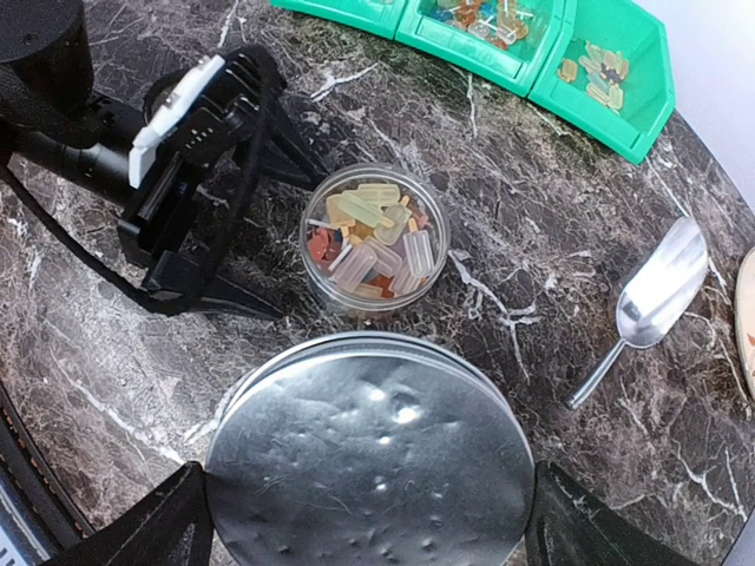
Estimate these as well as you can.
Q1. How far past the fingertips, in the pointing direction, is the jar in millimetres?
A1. 158 mm

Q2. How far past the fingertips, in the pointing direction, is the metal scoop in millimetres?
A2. 158 mm

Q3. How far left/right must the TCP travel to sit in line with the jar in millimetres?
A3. Right 4 mm

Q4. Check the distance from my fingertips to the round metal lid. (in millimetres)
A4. 17 mm

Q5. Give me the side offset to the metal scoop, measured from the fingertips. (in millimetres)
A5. Right 211 mm

